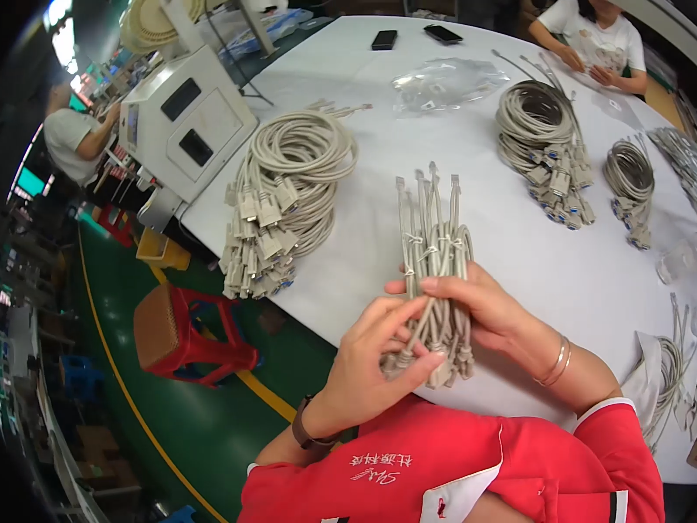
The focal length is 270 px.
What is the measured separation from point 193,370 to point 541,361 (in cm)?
134.0

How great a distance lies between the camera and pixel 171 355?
79.2 cm

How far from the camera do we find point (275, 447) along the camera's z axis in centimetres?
26.5

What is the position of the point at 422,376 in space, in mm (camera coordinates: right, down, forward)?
(58, 94, 198)

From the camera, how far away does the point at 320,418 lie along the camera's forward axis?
8.69 inches

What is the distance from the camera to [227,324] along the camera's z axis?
1.071 metres

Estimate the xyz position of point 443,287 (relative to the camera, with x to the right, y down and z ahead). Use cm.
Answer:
(8.4, 2.3, 22.6)

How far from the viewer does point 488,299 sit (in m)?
0.217

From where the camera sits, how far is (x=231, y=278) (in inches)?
16.81

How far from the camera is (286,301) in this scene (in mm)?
458

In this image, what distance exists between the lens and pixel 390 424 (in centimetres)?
23.7

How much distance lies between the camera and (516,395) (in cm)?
30.5

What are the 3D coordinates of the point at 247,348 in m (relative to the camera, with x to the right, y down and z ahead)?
(-0.463, 0.389, 1.111)
